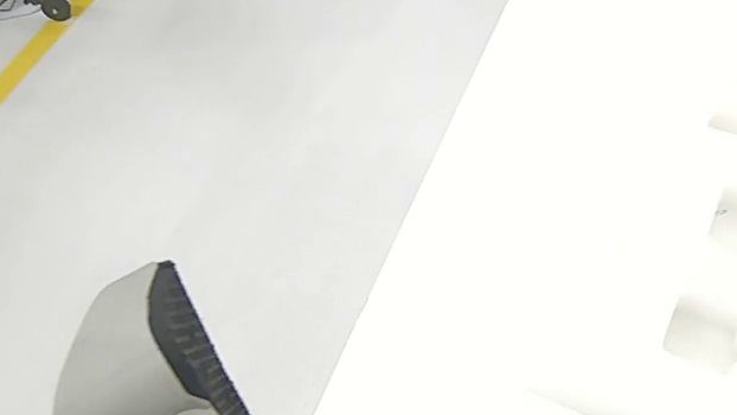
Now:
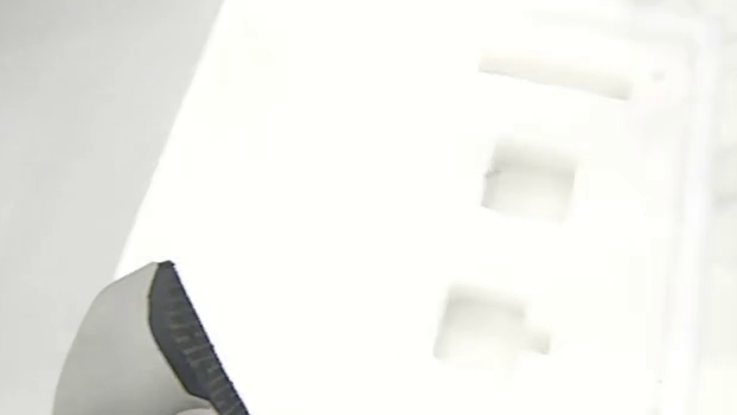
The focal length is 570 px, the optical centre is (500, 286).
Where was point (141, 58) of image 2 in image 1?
[328, 72]
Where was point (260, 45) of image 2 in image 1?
[517, 80]
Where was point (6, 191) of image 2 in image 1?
[197, 167]
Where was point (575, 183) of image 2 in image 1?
out of view
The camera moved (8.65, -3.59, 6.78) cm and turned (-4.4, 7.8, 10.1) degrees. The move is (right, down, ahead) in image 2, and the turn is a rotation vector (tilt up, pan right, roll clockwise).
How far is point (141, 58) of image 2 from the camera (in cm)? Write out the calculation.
In image 1: (328, 72)
Lens distortion: too large to triangulate
Estimated depth ≈ 123.7 cm
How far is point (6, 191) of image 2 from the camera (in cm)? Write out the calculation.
In image 1: (197, 167)
Lens distortion: too large to triangulate
Estimated depth ≈ 110.3 cm
